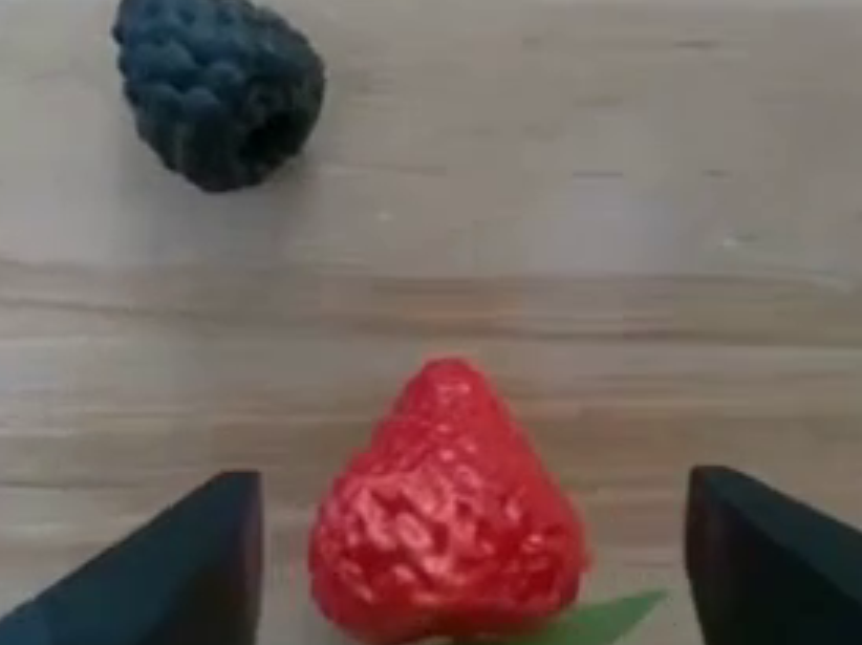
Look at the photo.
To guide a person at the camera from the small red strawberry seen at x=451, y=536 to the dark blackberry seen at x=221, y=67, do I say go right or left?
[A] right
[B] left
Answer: B
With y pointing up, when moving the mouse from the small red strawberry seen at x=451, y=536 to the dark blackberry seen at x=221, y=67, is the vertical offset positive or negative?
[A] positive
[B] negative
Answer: A
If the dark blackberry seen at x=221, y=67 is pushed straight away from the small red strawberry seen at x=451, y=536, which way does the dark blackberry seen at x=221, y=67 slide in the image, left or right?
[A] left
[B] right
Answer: A
